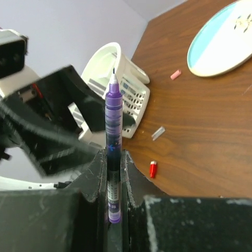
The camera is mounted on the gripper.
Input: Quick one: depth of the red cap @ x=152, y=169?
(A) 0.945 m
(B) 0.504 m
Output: (B)
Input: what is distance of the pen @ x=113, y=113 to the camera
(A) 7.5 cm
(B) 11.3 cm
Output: (B)
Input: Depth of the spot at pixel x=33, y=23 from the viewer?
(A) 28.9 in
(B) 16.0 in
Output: (A)
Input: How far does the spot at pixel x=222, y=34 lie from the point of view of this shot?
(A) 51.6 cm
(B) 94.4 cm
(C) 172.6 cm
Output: (A)
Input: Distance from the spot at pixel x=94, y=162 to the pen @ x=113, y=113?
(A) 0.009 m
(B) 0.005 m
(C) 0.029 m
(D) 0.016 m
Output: (C)
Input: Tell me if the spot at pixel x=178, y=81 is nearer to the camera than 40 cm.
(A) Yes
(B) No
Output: (B)
